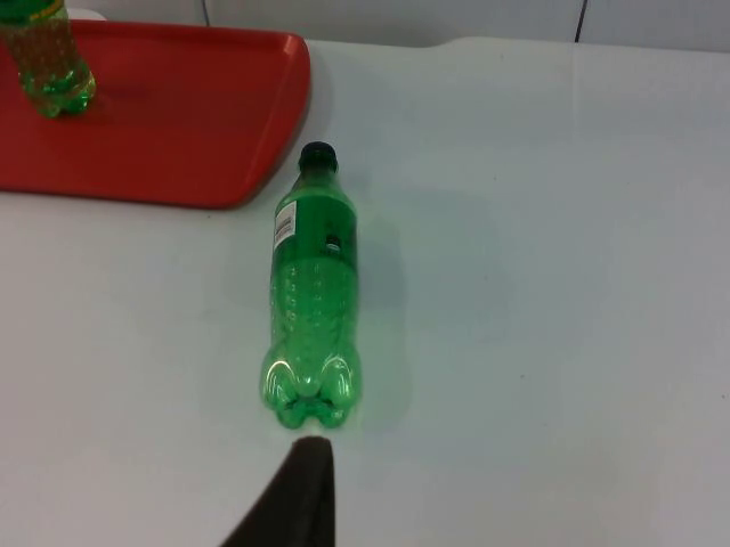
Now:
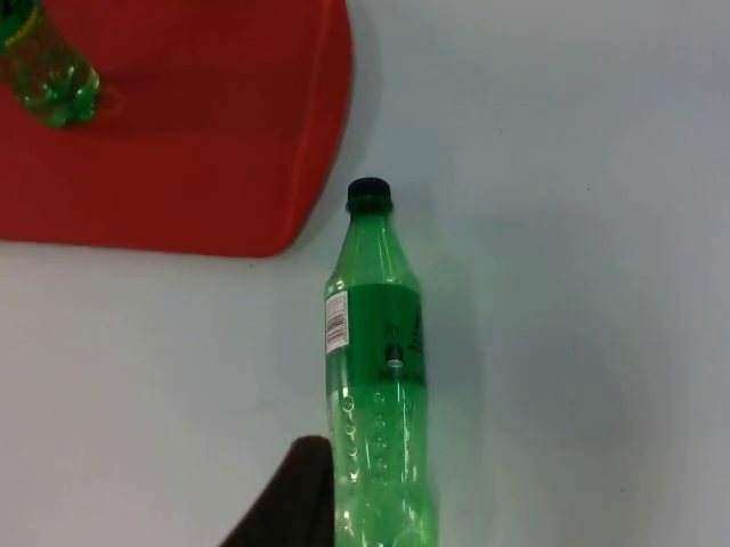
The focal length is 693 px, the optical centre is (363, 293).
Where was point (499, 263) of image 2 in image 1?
[422, 220]
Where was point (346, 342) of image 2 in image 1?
[292, 233]
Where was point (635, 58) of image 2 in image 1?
[531, 103]
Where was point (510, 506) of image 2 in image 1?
[426, 384]
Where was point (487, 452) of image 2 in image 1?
[407, 346]
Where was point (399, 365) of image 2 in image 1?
[337, 248]
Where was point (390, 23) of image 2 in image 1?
[342, 73]
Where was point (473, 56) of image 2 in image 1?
[407, 96]
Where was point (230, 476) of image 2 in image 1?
[172, 361]
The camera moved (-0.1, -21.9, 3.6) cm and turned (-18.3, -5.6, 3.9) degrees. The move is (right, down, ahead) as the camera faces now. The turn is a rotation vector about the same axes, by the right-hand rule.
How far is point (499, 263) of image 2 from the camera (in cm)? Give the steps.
Same point in image 1: (422, 220)
Lens distortion: small
With the camera's turn undone = (422, 220) rotated by (18.3, 5.6, -3.9) degrees = (487, -30)
Disparity in y = -30 - 263 = -293 px
Pixels from centre = -30 - 293 = -323 px
Depth = (focal length * move down - pixels from centre * move ahead) / disparity = (693 * (-21.9) - (-323) * 3.6) / (-293) = (-15176.7 - (-1162.8)) / (-293) = -14013.9 / (-293) = 47.8 cm
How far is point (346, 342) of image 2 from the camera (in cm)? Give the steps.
Same point in image 1: (292, 233)
Lens distortion: small
With the camera's turn undone = (292, 233) rotated by (18.3, 5.6, -3.9) degrees = (345, 0)
Disparity in y = 0 - 342 = -342 px
Pixels from centre = 0 - 293 = -293 px
Depth = (focal length * move down - pixels from centre * move ahead) / disparity = (693 * (-21.9) - (-293) * 3.6) / (-342) = (-15176.7 - (-1054.8)) / (-342) = -14121.9 / (-342) = 41.3 cm
